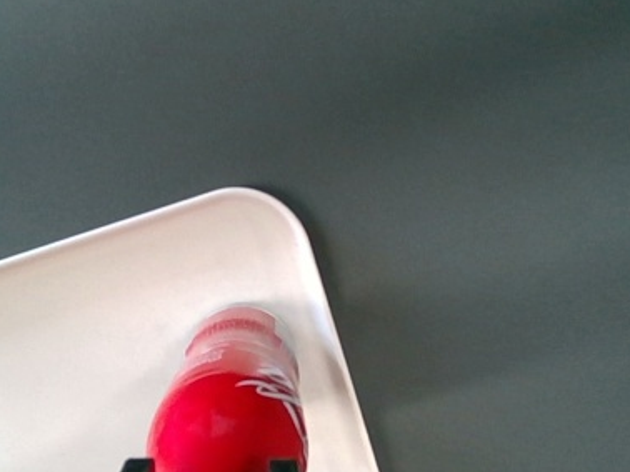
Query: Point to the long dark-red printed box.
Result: Not in the image
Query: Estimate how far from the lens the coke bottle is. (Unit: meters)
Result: 0.163 m
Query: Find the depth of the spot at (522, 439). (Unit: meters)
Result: 0.315 m
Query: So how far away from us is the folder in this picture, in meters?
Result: Not in frame
